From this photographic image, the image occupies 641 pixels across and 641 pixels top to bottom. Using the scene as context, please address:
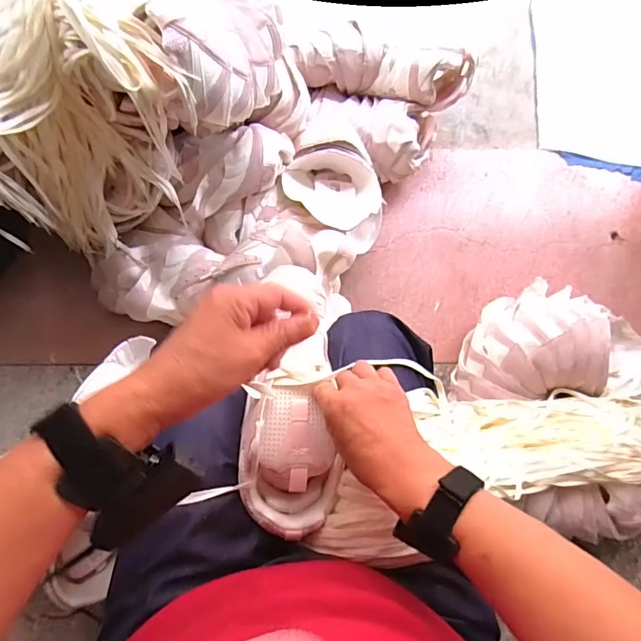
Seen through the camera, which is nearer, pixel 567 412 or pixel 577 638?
pixel 577 638

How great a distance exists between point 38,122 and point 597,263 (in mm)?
1066

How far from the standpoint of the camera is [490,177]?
3.380ft

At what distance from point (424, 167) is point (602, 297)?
0.48 meters

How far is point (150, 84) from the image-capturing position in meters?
0.56

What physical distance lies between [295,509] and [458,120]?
100.7cm

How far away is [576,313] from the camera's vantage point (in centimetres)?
79.0

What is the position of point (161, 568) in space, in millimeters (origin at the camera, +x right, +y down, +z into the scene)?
(-133, 208, 379)

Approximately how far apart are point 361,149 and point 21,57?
0.57m

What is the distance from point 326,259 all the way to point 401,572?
19.13 inches

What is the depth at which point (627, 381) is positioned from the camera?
877 mm

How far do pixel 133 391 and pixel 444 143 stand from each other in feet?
3.36

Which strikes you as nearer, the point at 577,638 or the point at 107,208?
the point at 577,638

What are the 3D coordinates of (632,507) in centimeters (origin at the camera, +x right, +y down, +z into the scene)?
(49.8, 29.9, 72.2)

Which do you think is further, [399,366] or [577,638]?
[399,366]

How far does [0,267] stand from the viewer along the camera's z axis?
0.87m

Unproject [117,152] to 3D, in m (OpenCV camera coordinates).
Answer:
(-0.308, -0.255, 0.686)

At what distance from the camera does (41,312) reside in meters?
0.89

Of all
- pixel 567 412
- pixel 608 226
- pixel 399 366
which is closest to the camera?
pixel 399 366

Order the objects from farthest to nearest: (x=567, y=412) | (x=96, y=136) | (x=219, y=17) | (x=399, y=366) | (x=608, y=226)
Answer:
(x=608, y=226) → (x=567, y=412) → (x=96, y=136) → (x=219, y=17) → (x=399, y=366)

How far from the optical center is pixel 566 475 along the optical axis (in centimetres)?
71.6

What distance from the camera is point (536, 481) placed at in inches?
27.98

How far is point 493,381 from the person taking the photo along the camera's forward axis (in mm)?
790
